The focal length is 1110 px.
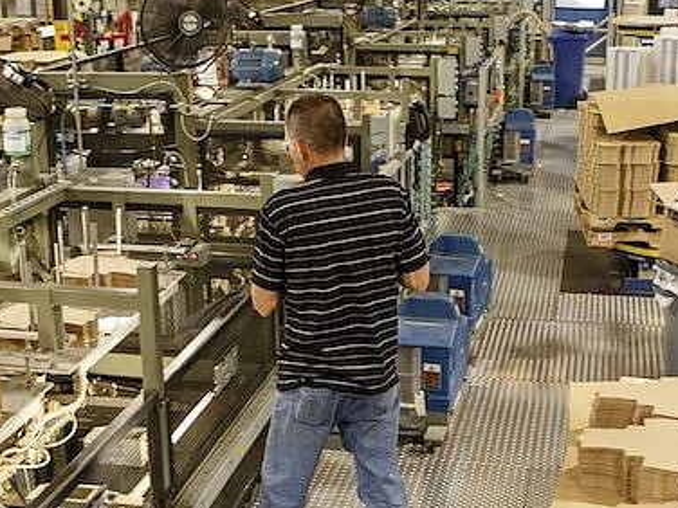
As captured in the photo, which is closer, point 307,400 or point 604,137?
point 307,400

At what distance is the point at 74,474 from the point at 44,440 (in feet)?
2.34

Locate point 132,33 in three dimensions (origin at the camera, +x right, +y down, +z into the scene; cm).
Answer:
(-268, -287, 1426)

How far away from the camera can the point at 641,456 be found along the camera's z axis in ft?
10.9

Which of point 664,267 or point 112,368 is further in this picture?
point 664,267

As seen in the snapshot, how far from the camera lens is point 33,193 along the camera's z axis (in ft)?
15.1

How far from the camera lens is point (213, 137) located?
18.8 feet

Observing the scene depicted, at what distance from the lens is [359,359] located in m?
3.62

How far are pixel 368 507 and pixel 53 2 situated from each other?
10.1m

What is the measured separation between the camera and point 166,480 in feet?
11.4

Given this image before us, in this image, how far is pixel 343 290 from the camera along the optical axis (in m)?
3.56

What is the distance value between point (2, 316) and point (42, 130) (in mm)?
868

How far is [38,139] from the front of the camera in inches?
190

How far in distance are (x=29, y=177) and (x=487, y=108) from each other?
6203 millimetres

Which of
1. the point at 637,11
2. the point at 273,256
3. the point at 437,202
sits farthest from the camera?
the point at 637,11

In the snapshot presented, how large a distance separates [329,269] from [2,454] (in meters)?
1.16

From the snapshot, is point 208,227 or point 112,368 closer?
point 112,368

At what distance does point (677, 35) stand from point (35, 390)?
838 centimetres

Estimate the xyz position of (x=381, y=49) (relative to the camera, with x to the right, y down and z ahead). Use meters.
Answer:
(0.34, -1.64, 8.90)

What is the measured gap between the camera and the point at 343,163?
11.9 ft

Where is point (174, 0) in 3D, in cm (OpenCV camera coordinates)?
(-81, -125, 541)

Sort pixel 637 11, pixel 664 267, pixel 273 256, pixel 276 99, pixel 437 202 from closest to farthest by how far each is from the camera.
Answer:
pixel 273 256 < pixel 664 267 < pixel 276 99 < pixel 437 202 < pixel 637 11

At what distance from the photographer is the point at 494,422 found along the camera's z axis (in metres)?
5.63
